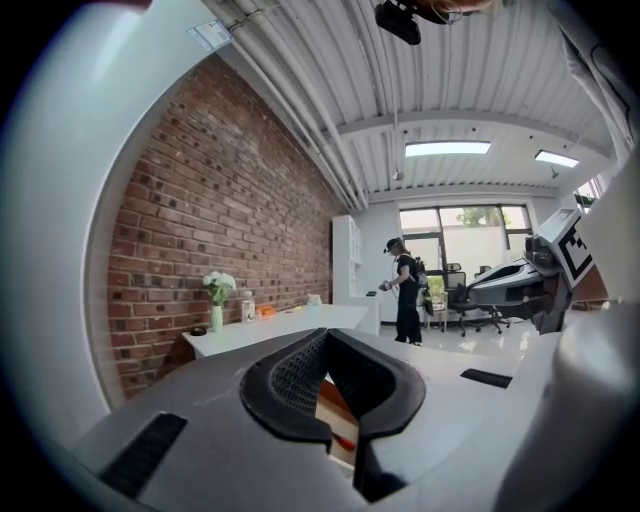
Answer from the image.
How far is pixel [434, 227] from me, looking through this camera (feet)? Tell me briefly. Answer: 9.7 feet, roughly.
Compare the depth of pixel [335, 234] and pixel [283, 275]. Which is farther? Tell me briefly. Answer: My answer is pixel [335, 234].
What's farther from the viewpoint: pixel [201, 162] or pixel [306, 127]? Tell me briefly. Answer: Pixel [306, 127] is further.
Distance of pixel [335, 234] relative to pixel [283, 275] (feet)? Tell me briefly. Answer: It's about 3.8 feet.
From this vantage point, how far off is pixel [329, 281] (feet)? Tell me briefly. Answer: Roughly 7.0 feet.
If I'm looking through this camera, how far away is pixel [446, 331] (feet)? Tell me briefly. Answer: Approximately 6.6 feet.
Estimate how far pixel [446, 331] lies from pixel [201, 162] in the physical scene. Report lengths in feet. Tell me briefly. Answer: I get 11.8 feet.
